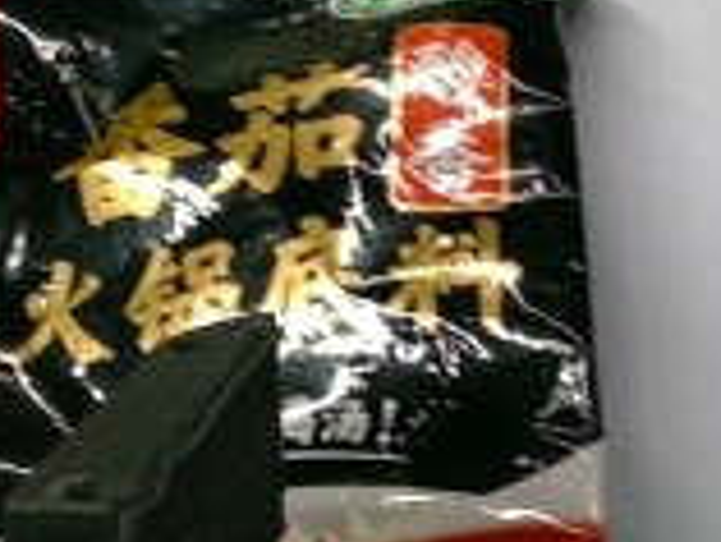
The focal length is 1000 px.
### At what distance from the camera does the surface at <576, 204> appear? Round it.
14 cm.

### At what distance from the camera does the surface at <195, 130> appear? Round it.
16 cm.

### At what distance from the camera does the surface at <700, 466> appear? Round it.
14 cm.

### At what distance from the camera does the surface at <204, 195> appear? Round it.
15 cm.

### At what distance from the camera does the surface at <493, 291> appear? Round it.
13 cm.

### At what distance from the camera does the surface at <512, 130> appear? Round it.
15 cm.

